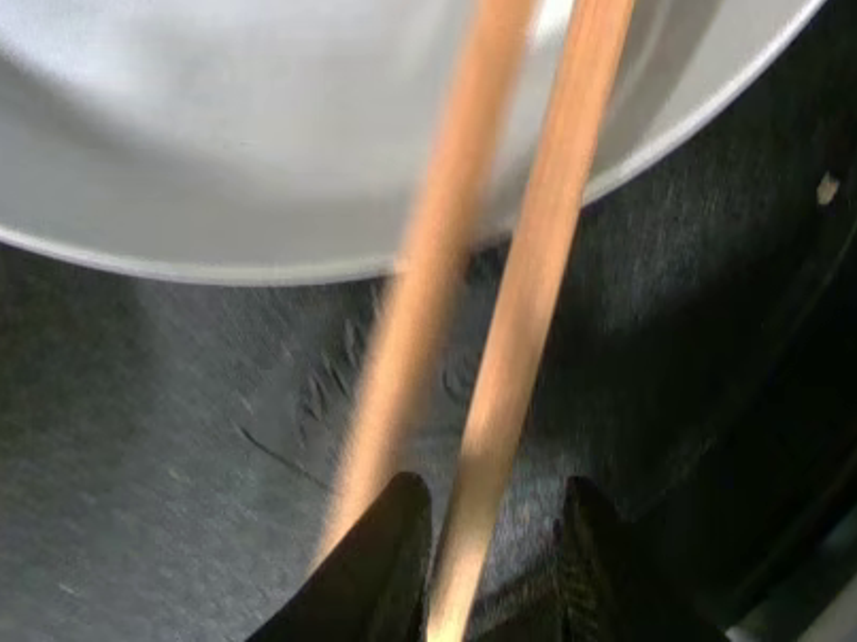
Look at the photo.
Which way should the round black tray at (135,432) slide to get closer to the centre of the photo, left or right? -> right
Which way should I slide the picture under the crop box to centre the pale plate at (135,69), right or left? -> right
